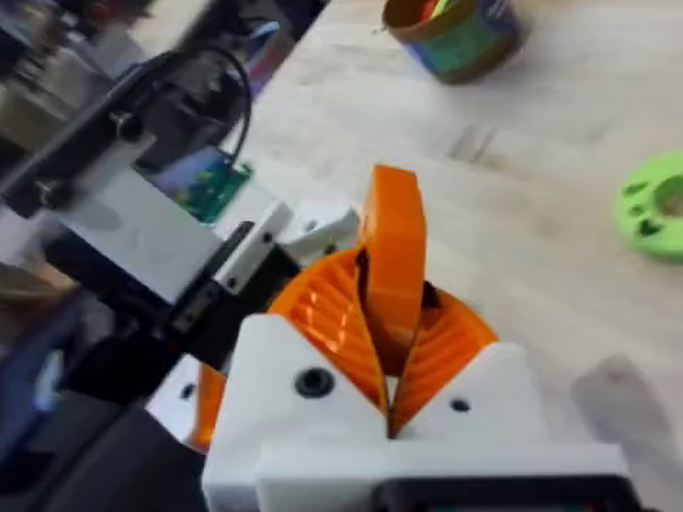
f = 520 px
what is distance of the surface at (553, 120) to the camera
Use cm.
48.2cm.

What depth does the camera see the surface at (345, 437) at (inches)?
4.9in.

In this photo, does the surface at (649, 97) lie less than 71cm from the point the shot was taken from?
Yes.

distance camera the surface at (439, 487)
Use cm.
10.1cm.

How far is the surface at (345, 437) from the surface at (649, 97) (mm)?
435mm.

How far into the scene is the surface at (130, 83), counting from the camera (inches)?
13.8in.

